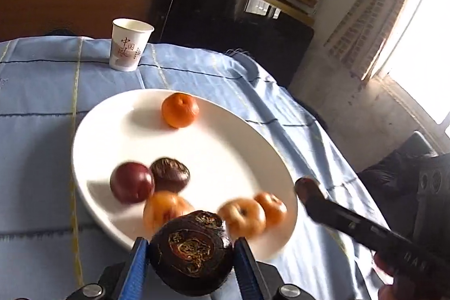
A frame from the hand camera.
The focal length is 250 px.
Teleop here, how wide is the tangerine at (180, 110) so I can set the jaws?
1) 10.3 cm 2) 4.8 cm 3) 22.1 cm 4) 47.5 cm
2) 4.8 cm

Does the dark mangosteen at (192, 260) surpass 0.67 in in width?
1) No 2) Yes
2) Yes

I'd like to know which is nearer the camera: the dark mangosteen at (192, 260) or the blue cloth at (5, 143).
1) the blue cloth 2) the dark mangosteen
2) the dark mangosteen

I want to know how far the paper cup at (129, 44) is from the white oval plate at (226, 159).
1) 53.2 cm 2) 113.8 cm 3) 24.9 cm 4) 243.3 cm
3) 24.9 cm

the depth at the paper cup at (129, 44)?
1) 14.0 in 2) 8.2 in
1) 14.0 in

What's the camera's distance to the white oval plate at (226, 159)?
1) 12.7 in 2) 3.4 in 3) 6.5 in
1) 12.7 in

